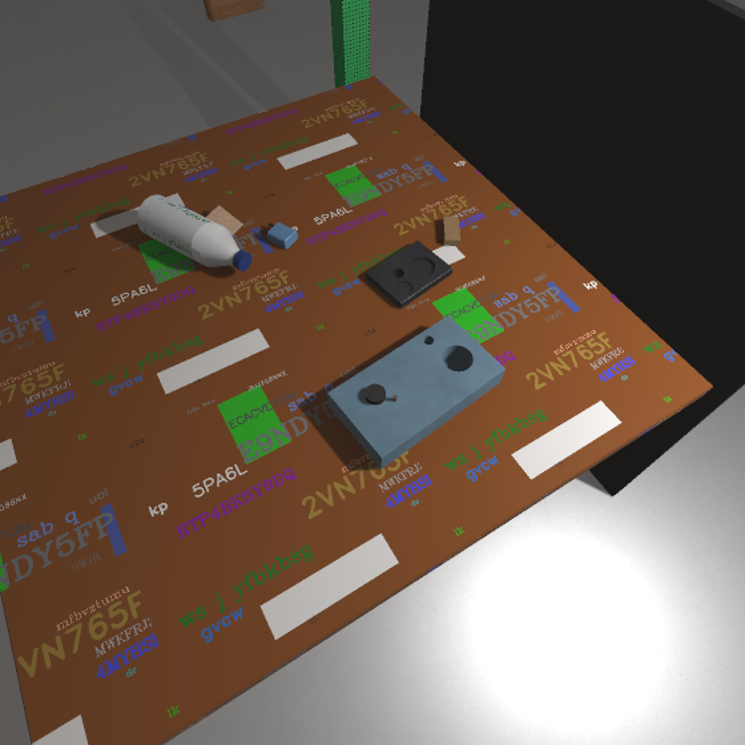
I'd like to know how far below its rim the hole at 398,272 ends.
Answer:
0.5 inches
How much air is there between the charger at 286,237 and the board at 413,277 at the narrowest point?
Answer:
5.7 inches
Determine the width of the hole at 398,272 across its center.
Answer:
0.8 inches
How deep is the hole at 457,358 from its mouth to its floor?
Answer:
1.3 inches
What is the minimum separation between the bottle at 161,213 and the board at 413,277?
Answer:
7.1 inches
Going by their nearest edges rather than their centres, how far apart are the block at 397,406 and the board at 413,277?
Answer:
2.8 inches
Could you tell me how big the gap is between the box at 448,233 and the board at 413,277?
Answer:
1.4 inches
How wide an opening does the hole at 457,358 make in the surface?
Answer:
1.7 inches
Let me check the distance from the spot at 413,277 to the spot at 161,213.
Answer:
16.1 inches
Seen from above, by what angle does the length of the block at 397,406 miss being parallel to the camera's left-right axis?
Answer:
38°
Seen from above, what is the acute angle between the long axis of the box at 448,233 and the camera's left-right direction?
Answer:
89°
